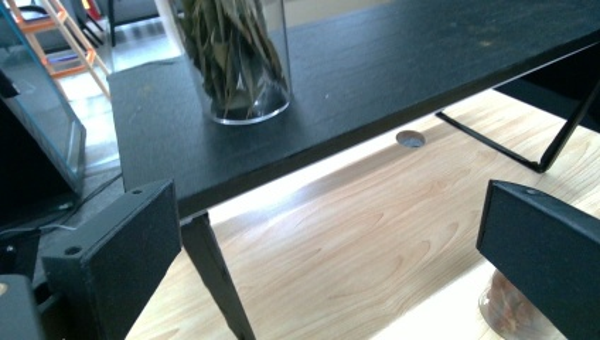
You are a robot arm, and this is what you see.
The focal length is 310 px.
What's the z-distance of the shelf seen at [426, 72] from the camera? No need to be exact. Don't use digits.
twenty-four centimetres
Who is nearer to the camera, the spot at [272, 291] or the leaf jar seen at [235, 64]?
the leaf jar seen at [235, 64]
camera distance: the spot at [113, 221] less than the spot at [374, 78]?
yes
Range to the spot at [229, 252]? No need to be exact. Don't use digits.
thirty-six centimetres
Depth reading at the spot at [460, 245]? No need to be exact. Don't use digits.
thirty-three centimetres
Say the depth of the spot at [27, 231]. No need to be exact. Don't use digits.
one hundred twenty-six centimetres
